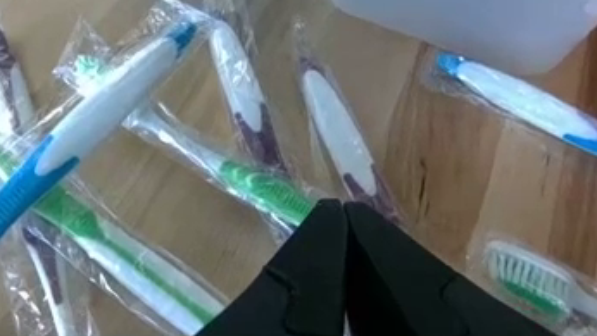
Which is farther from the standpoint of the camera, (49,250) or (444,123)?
(444,123)

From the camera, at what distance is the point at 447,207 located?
0.208 metres

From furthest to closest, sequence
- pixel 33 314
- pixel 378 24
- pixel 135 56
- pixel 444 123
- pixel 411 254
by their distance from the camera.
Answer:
pixel 378 24 > pixel 444 123 > pixel 135 56 > pixel 33 314 > pixel 411 254

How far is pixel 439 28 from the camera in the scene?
240 mm

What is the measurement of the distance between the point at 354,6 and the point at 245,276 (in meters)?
0.134

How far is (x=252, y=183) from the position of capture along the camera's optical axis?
0.629 feet

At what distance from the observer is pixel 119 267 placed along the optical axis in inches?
6.75

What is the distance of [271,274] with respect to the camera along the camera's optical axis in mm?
75

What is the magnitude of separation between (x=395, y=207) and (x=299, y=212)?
3.8 cm

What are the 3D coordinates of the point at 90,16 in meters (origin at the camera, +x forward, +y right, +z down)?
(0.245, -0.093, -0.068)

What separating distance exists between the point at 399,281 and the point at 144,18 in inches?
8.17

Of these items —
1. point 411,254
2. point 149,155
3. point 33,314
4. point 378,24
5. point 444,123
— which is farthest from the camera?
point 378,24

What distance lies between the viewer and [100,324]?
0.553ft

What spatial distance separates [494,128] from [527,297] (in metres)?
0.075

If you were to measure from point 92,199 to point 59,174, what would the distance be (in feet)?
0.052

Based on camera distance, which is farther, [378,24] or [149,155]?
[378,24]

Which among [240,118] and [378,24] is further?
[378,24]

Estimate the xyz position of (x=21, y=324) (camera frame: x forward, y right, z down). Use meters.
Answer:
(0.164, -0.081, 0.046)

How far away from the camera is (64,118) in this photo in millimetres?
176

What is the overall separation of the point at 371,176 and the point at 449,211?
0.032 m

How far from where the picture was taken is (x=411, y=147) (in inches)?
8.71

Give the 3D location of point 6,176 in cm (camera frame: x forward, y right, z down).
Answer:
(17.2, -9.1, 0.3)

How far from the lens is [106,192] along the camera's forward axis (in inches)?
7.76
